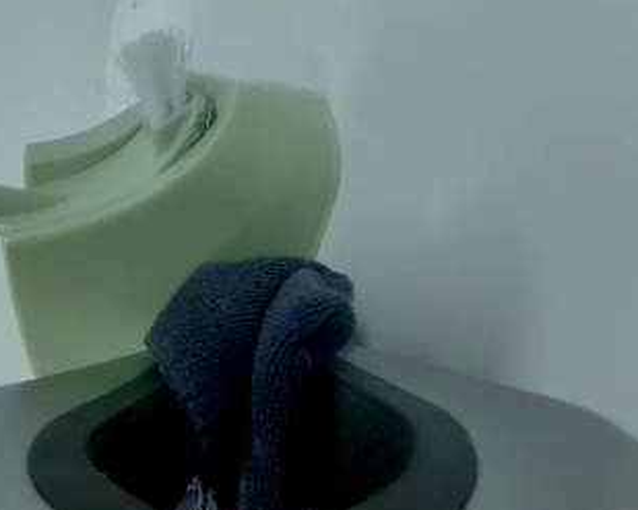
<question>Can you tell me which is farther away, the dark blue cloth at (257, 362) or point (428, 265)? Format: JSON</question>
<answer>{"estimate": "point (428, 265)"}</answer>
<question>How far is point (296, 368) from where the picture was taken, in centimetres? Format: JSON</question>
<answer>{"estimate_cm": 8.8}</answer>
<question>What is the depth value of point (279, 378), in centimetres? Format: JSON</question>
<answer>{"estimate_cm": 8.5}</answer>
